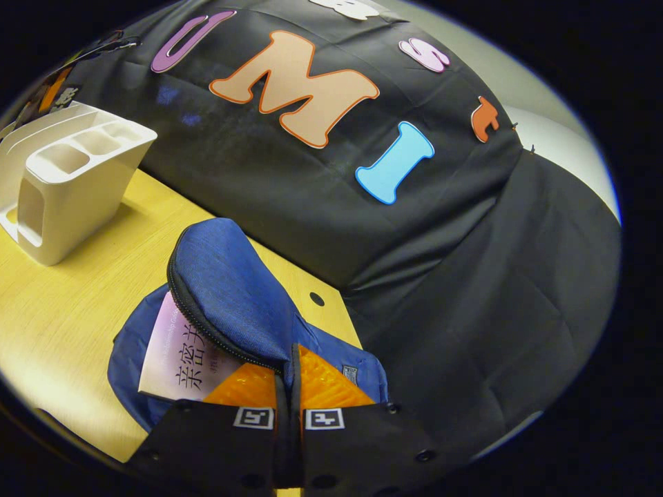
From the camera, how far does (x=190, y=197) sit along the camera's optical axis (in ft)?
1.639

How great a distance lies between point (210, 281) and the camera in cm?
10.7

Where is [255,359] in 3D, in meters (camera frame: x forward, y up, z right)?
(0.097, -0.066, -0.037)

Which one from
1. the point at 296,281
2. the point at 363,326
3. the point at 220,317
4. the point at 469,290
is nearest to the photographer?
the point at 220,317

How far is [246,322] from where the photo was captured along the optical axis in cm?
10.5

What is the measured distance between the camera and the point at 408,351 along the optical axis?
2.345 ft

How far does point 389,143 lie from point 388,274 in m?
0.496

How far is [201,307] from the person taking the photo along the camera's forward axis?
0.092 metres

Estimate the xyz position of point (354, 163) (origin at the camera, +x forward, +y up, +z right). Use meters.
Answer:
(0.564, 0.262, 0.071)

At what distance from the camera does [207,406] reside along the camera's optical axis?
5.2 centimetres

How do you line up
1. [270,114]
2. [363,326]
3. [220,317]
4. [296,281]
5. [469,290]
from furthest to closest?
1. [363,326]
2. [469,290]
3. [296,281]
4. [270,114]
5. [220,317]

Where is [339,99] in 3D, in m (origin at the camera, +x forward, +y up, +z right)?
(0.446, 0.429, 0.043)

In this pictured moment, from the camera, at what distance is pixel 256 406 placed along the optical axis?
65 mm

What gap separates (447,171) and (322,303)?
2.092ft

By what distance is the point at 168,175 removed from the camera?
453 millimetres

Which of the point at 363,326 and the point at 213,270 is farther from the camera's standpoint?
the point at 363,326

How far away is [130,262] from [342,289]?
0.673 metres

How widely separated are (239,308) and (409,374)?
81.9cm

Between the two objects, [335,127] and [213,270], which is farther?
[335,127]

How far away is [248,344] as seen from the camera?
9.7 cm

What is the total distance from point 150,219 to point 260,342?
407 mm

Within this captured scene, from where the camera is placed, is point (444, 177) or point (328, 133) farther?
point (444, 177)
